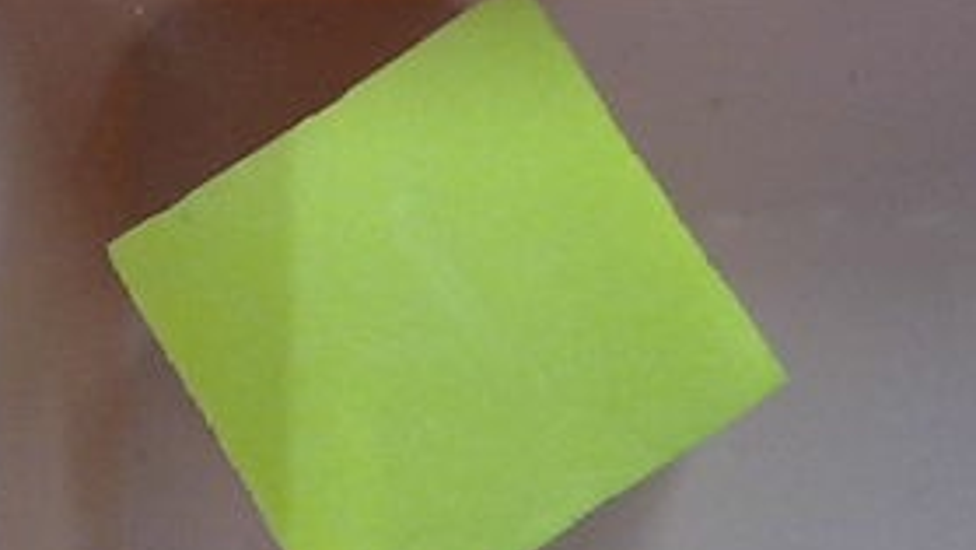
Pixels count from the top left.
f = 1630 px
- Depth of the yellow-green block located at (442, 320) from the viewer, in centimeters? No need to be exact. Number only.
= 20
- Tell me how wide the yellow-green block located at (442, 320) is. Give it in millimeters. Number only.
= 62
